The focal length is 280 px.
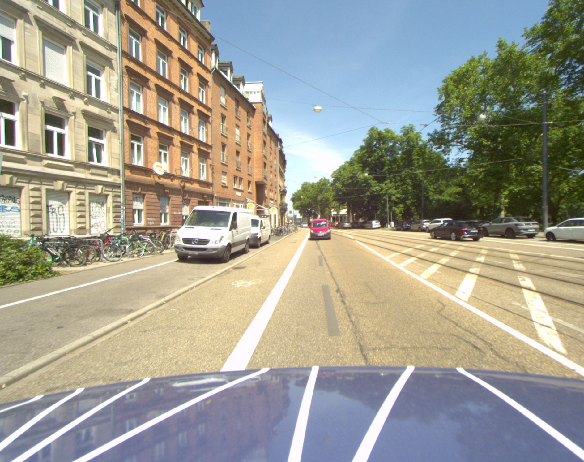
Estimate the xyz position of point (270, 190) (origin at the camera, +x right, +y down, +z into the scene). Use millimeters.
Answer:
(-2863, -6039, 42244)

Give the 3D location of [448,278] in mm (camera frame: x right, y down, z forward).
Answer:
(4462, 1333, 7640)

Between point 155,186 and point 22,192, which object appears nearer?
point 22,192

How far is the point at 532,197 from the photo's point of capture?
52.0 m

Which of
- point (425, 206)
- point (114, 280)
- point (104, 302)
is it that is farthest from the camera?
point (425, 206)

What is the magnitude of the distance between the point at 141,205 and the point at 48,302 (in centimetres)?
1336

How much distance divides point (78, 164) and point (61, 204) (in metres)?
2.18

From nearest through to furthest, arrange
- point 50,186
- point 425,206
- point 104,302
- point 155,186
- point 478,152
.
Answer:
point 104,302, point 50,186, point 155,186, point 478,152, point 425,206

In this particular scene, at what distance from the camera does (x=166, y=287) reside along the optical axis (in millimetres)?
7641

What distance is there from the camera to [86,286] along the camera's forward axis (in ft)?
26.1

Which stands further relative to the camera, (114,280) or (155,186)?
(155,186)

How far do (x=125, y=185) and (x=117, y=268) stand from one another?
8.50 metres

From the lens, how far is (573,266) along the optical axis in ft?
29.0

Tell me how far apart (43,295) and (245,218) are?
8.38 metres

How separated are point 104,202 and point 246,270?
10.7 metres

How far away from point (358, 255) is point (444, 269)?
4912 millimetres

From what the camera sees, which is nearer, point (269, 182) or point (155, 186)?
point (155, 186)

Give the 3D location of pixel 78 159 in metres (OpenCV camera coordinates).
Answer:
(-10.57, -3.59, 15.07)

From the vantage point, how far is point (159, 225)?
1981 centimetres

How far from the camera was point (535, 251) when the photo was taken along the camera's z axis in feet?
43.7

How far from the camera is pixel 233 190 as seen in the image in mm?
29400

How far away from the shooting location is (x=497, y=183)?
27.9 m

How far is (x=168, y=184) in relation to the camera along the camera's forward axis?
2063 centimetres
